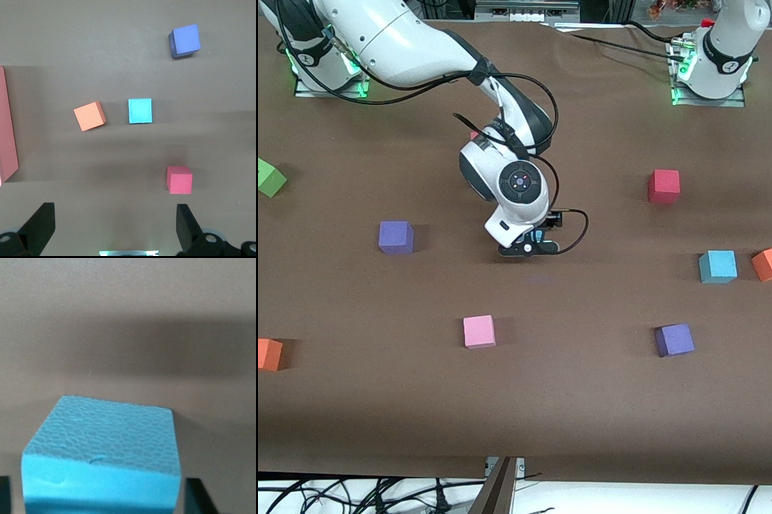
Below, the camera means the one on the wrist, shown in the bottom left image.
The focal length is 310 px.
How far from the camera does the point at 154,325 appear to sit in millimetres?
159

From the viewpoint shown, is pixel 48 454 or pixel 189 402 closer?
pixel 48 454

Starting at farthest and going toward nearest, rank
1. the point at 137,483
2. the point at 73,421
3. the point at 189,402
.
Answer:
the point at 189,402 > the point at 73,421 > the point at 137,483

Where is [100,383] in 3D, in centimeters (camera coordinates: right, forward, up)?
(-1.5, 17.2, 0.2)

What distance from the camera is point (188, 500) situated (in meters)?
0.144

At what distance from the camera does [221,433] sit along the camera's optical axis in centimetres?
17.8

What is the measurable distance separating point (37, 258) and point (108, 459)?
104 millimetres

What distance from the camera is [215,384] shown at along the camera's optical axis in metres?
0.168

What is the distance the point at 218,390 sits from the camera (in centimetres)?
16.9

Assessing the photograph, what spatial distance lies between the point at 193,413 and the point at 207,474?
0.041 metres

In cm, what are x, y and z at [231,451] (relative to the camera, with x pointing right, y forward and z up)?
(6.0, 18.1, -3.8)

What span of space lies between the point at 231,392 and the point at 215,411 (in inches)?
0.53

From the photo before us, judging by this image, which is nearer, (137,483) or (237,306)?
(137,483)

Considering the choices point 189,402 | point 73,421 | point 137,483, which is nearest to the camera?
point 137,483

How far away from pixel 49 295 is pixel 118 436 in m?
0.080

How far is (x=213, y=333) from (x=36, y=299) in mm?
94

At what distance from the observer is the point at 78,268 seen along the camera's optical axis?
152mm

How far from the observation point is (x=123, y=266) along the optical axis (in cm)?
15.0

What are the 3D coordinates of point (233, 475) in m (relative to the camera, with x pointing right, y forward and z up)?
(0.062, 0.187, -0.053)

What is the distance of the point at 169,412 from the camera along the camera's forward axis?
0.562ft

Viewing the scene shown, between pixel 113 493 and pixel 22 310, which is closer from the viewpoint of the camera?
pixel 113 493

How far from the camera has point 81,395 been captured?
17.5 cm

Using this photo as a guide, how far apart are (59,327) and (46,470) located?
7.7cm
